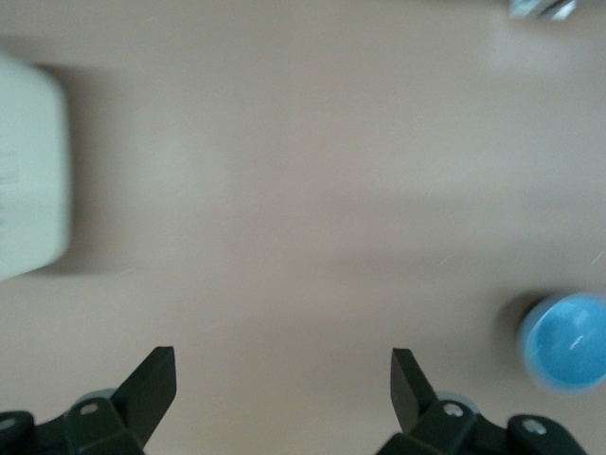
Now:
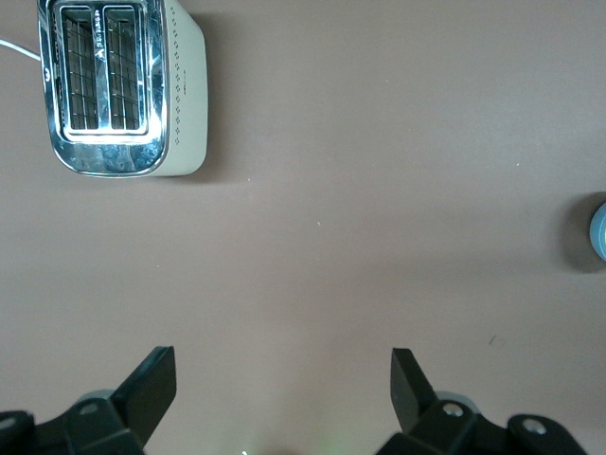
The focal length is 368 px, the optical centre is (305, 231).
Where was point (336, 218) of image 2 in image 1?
[240, 315]
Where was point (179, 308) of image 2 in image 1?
hidden
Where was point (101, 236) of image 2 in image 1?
out of view
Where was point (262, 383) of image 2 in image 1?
out of view
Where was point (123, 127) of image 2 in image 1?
out of view
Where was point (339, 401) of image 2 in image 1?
out of view
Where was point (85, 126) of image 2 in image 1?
out of view
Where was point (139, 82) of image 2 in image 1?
out of view
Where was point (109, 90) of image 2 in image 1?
out of view
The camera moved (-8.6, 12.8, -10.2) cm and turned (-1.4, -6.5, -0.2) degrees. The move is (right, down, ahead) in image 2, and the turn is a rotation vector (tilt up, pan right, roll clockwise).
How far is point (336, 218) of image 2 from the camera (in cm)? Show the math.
In image 1: (240, 315)
Lens distortion: small
Without the rotation = (240, 315) rotated by (1.4, 6.5, 0.2) degrees = (282, 304)
Disparity in y = 304 - 218 = 86 px
Pixels from centre = 304 - 231 = 73 px
Depth = (focal length * move down - pixels from centre * move ahead) / disparity = (368 * 12.8 - 73 * (-10.2)) / 86 = (4710.4 - (-744.6)) / 86 = 5455 / 86 = 63.4 cm
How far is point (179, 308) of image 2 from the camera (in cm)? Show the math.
In image 1: hidden, so can't triangulate
Depth: about 67.1 cm
